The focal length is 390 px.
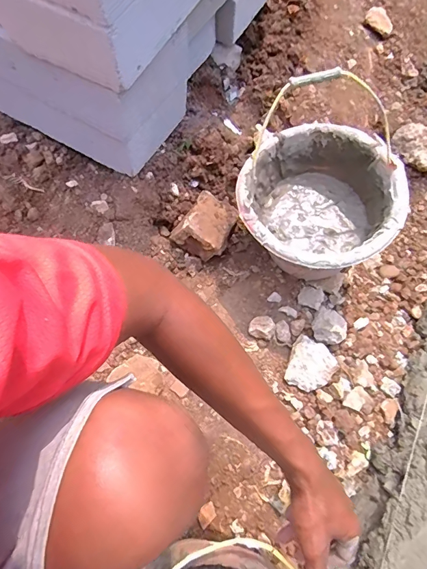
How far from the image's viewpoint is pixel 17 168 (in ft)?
2.462

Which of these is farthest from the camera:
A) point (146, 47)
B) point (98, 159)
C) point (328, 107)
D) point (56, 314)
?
point (328, 107)

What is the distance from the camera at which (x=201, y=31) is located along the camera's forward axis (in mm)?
741

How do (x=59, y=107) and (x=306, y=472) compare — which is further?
(x=59, y=107)

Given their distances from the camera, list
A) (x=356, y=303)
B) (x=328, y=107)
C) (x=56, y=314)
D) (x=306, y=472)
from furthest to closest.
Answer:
(x=328, y=107)
(x=356, y=303)
(x=306, y=472)
(x=56, y=314)

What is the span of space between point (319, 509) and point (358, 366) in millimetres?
386

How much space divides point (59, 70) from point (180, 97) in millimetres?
238

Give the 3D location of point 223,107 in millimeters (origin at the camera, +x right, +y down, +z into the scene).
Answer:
(23, -405, 896)

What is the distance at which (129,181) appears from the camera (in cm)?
74.8

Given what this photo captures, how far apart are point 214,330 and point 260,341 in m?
0.431

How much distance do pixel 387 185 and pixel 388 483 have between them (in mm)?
500

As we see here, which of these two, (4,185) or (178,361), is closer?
(178,361)

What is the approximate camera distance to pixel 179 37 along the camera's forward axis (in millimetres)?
626

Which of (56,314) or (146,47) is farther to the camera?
(146,47)

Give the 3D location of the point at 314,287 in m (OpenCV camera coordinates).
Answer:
(0.206, 0.006, 0.803)

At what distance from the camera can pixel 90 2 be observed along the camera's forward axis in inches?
17.63

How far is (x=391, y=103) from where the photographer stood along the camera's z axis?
0.981m

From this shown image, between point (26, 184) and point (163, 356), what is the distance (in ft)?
1.866

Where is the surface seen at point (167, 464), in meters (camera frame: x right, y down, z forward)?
(-0.027, 0.109, 0.237)

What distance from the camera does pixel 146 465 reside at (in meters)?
0.230

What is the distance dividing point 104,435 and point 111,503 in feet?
0.119

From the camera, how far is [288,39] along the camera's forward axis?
947 mm

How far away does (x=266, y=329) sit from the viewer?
0.751 meters
